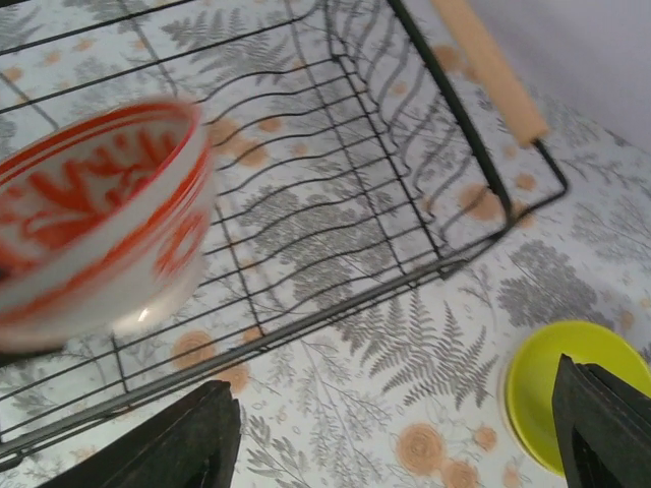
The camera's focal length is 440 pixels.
**Question:** If the patterned bowl @ column 85, row 214 stays put, which way does the dish rack @ column 369, row 198 go to reach it, right or left?
**Answer:** left

**Question:** In this photo, with respect to the dish rack @ column 369, row 198, does the yellow-green bowl @ column 579, row 340 appear left or right?
**Answer:** right

**Question:** Vertically in the frame, which direction is the patterned bowl @ column 85, row 214 from the yellow-green bowl @ column 579, row 340: down or up?
**Answer:** up

